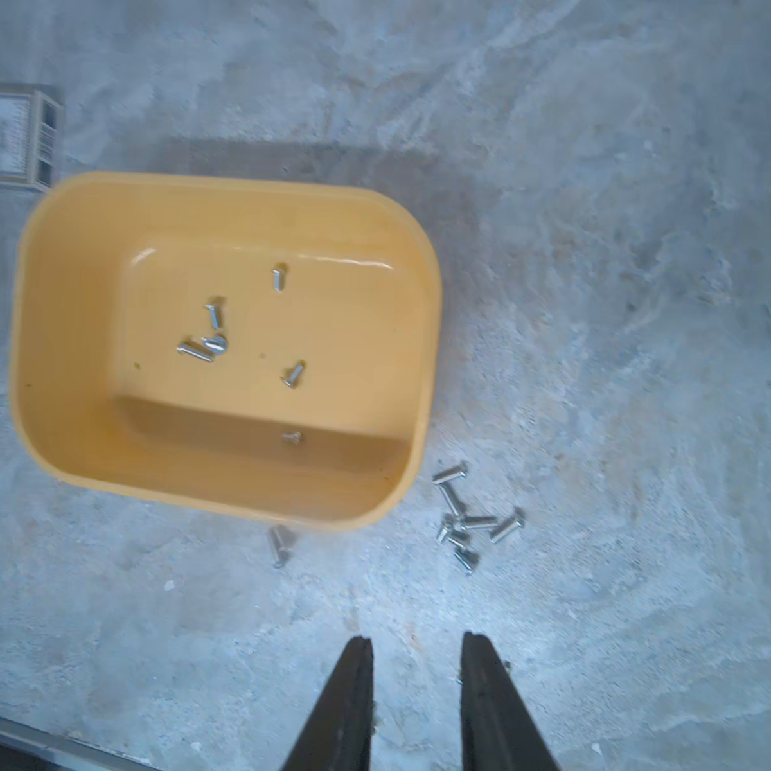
The lateral shift required before the jaws line up with the stray screw seen at (514,523) is 0.06 m right.
The gripper's remaining advance to be level with the stray screw seen at (514,523) is 0.15 m.
